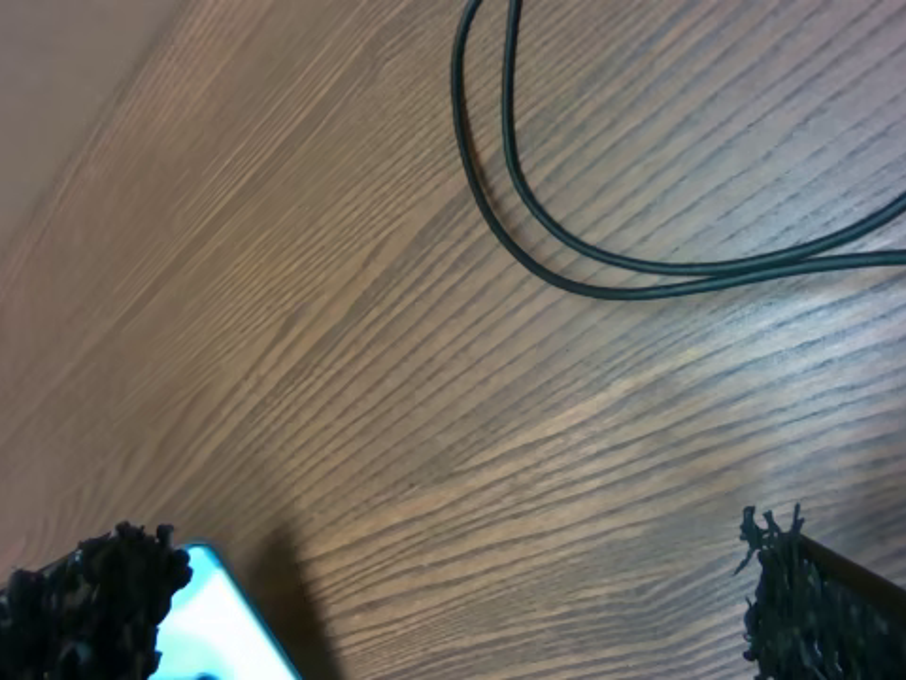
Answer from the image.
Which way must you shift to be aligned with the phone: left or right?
Left.
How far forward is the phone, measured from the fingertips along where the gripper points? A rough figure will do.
5 inches.
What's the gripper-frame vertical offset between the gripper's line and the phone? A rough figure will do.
Down: 8 inches.
